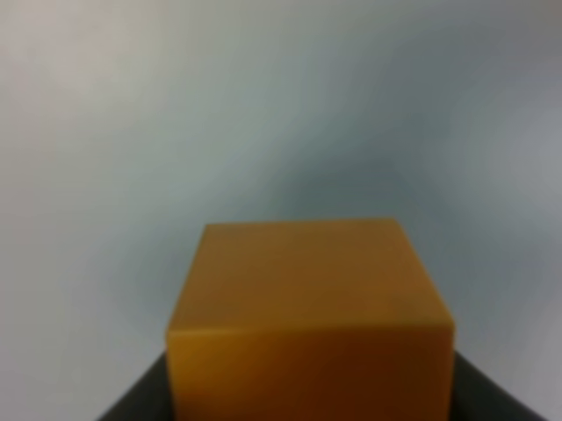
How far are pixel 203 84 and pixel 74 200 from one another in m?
0.054

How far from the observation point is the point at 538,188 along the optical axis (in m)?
0.184

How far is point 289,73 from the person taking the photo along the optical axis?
164mm

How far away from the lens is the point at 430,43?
0.543 ft

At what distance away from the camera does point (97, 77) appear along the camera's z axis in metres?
0.157

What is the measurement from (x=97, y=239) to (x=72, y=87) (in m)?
0.048

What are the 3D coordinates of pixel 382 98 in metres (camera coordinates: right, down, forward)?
(0.032, -0.036, 0.170)

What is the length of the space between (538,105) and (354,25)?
66 mm

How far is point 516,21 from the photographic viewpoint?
0.543 feet

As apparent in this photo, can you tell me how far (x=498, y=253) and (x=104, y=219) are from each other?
0.135 m

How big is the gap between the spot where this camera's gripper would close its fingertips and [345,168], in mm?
74

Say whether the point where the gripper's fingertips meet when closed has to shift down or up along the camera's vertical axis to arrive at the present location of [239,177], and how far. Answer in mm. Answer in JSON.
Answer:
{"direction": "up", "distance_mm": 41}

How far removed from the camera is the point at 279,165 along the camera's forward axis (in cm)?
17.3

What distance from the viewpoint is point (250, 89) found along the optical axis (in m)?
0.164

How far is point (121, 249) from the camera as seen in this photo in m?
0.174

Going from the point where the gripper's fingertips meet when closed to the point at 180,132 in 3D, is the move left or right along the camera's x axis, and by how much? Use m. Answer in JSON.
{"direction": "left", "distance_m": 0.034}

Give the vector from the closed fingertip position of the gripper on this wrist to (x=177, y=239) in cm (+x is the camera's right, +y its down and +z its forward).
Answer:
(-3.7, -2.0, 5.6)

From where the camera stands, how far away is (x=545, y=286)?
19.6cm

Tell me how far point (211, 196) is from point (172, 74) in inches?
1.56

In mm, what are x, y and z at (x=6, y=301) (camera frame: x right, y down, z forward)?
(-88, 29, 172)

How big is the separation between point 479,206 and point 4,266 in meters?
0.157

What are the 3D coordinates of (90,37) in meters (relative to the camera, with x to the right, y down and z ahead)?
(-0.055, -0.050, 0.154)
